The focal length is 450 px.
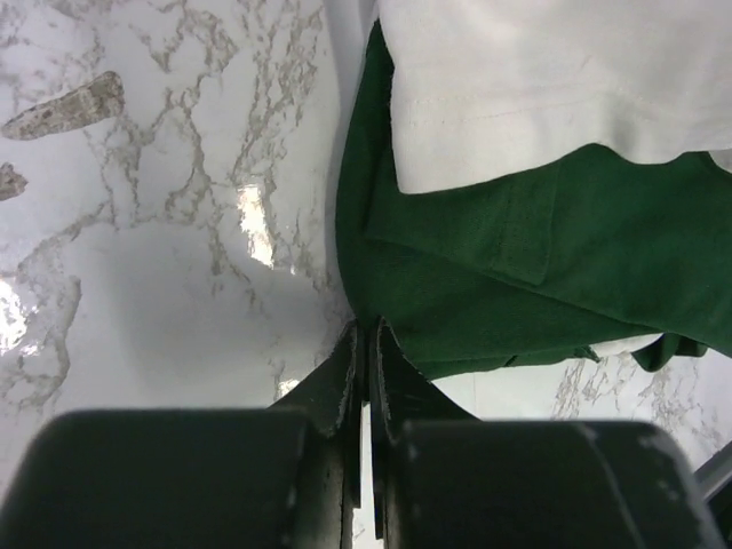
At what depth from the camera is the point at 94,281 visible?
0.361ft

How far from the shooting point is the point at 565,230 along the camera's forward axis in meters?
0.174

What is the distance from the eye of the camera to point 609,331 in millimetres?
186

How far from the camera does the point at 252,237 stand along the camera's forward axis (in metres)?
0.127

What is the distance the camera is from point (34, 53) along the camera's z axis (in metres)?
0.095

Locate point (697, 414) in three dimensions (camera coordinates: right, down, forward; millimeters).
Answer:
(235, 100, 320)

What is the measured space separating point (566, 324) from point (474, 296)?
0.147 ft

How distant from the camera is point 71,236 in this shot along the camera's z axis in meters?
0.106

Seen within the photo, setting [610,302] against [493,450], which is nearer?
[493,450]

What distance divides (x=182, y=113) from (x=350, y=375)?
3.02 inches

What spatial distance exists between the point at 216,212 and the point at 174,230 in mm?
12

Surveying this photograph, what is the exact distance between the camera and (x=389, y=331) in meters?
0.131

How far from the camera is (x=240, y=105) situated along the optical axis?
118mm

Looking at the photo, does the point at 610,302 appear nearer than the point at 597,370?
Yes

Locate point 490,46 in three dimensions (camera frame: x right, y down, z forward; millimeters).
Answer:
(34, -67, 130)

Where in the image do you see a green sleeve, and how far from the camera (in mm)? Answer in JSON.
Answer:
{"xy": [550, 252], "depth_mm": 171}

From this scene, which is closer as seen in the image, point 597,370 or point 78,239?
point 78,239

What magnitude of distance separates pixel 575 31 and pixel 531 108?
28 mm
